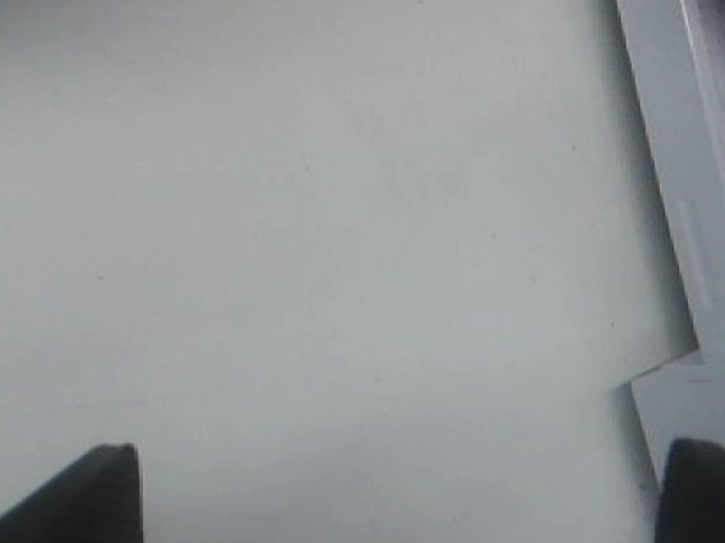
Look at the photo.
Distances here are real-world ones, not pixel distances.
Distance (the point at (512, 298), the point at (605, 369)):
4.7 centimeters
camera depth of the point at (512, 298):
30.9 centimeters
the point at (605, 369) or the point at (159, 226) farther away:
the point at (605, 369)
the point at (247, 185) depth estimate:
27.5 centimeters
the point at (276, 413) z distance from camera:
27.0 centimeters
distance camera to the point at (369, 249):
28.9 centimeters
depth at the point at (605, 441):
31.7 centimeters
